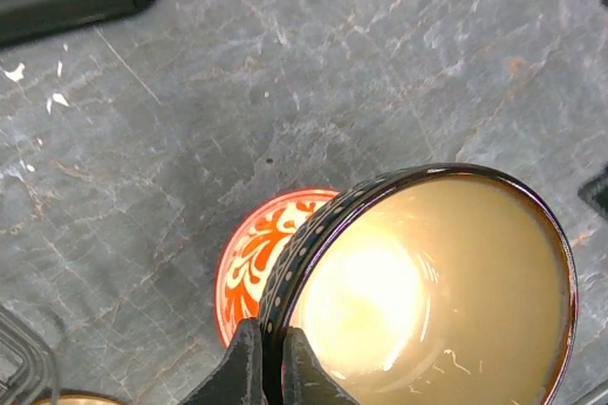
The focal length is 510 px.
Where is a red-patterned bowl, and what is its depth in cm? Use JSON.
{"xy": [262, 234], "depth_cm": 25.4}
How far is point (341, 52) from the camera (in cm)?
34.2
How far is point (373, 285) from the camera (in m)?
0.187
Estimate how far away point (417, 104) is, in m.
0.362
